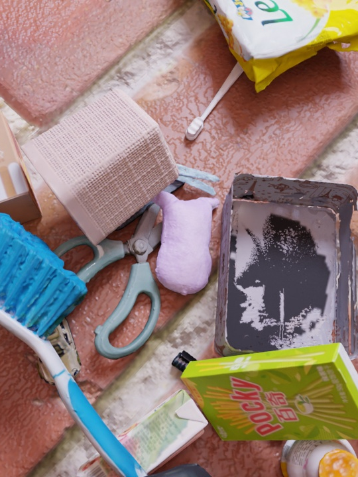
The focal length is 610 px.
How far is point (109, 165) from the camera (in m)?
0.53
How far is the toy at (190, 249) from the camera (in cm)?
62.1
